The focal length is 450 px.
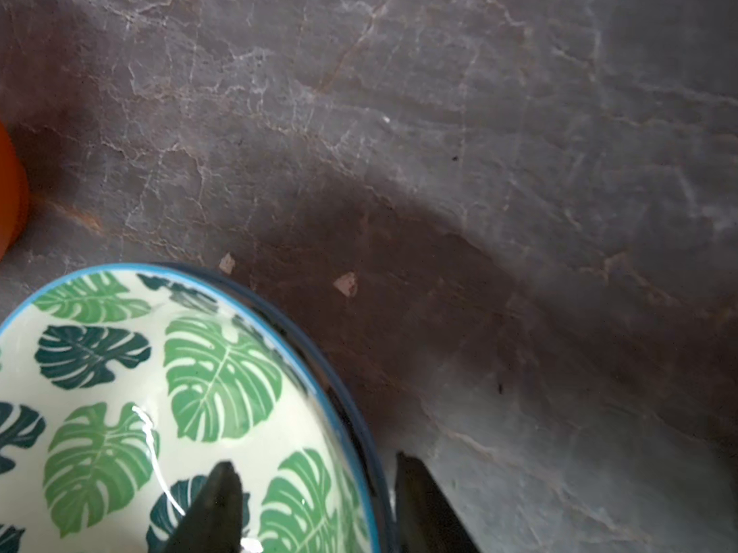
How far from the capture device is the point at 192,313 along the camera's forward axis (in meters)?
0.130

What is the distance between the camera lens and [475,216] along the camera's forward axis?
156 millimetres

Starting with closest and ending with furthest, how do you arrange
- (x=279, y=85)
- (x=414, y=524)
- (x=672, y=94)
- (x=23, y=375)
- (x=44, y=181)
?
(x=414, y=524) → (x=23, y=375) → (x=672, y=94) → (x=279, y=85) → (x=44, y=181)

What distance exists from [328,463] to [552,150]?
114mm

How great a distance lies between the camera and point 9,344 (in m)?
0.115

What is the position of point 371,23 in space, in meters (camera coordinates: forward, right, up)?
(0.158, 0.000, 0.086)

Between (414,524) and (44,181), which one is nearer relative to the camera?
(414,524)

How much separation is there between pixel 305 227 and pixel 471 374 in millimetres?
73

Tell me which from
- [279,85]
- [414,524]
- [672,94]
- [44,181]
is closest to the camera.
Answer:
[414,524]

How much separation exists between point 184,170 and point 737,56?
0.184 m

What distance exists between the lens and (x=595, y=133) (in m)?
0.148

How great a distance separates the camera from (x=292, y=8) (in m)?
0.162

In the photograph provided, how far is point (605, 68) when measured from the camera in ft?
0.481

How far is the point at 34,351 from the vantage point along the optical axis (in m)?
0.121

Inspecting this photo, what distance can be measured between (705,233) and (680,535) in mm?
82

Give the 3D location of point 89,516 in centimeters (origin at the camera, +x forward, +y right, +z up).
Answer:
(14.7, -9.3, -7.4)

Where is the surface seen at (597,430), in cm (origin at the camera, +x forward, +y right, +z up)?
(15.3, 6.8, -4.2)

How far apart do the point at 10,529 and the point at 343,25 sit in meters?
0.186

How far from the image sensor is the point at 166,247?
17.6 centimetres

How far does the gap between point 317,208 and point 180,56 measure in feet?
0.276

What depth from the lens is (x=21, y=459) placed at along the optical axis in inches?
5.14

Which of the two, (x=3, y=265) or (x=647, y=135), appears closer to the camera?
(x=647, y=135)
